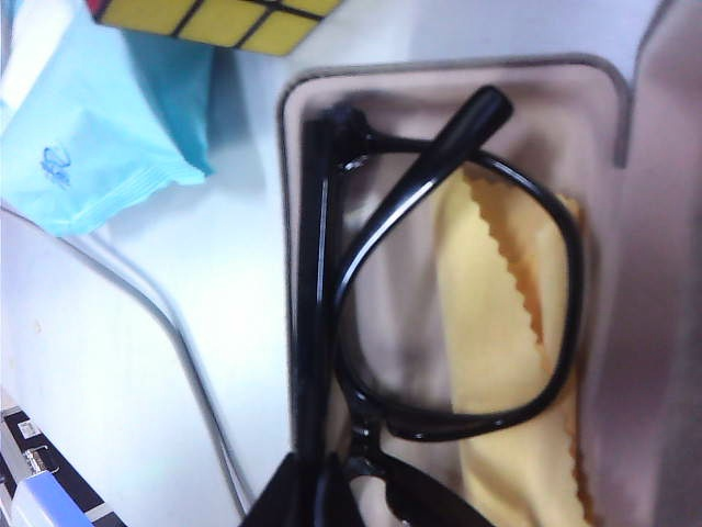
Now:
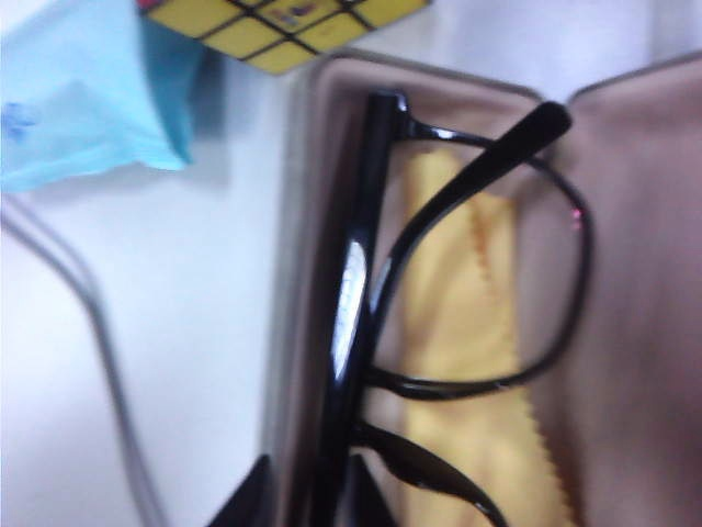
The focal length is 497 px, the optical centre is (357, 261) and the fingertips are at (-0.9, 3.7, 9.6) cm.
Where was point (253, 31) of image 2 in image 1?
[229, 10]
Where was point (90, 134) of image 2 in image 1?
[121, 163]
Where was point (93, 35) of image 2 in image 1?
[91, 61]
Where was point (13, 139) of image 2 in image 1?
[62, 182]
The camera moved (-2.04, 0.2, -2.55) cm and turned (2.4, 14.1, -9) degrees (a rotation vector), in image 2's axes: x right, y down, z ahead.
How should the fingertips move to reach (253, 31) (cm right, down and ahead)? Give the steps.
Match in image 1: (229, 10)
Lens distortion: small
Without the rotation = (229, 10) rotated by (-2.4, -14.1, 9) degrees = (136, -13)
Disparity in x = 136 - 253 = -117 px
Pixels from centre = 136 - 357 = -221 px
Depth = (focal length * move right - pixels from centre * move ahead) / disparity = (497 * (-2.04) - (-221) * (-2.55)) / (-117) = (-1013.88 - 563.55) / (-117) = -1577.43 / (-117) = 13.5 cm
Right of the camera = (x - centre x) * depth / focal length = (253 - 357) * 13.5 / 497 = -2.8 cm
Down from the camera = (y - centre y) * depth / focal length = (31 - 261) * 13.5 / 497 = -6.2 cm
From the fingertips = (right, down, depth) - fingertips = (-2.8, -6.2, 13.5) - (-0.9, 3.7, 9.6) = (-1.9, -9.9, 3.9) cm
Between the fingers? no
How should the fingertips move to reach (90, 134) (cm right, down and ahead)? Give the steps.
Match in image 1: (121, 163)
Lens distortion: small
Without the rotation = (121, 163) rotated by (-2.4, -14.1, 9) degrees = (-28, 119)
Disparity in x = -28 - 90 = -118 px
Pixels from centre = -28 - 357 = -385 px
Depth = (focal length * move right - pixels from centre * move ahead) / disparity = (497 * (-2.04) - (-385) * (-2.55)) / (-118) = (-1013.88 - 981.75) / (-118) = -1995.63 / (-118) = 16.9 cm
Right of the camera = (x - centre x) * depth / focal length = (90 - 357) * 16.9 / 497 = -9.1 cm
Down from the camera = (y - centre y) * depth / focal length = (134 - 261) * 16.9 / 497 = -4.3 cm
From the fingertips = (right, down, depth) - fingertips = (-9.1, -4.3, 16.9) - (-0.9, 3.7, 9.6) = (-8.2, -8.0, 7.3) cm
Between the fingers? no
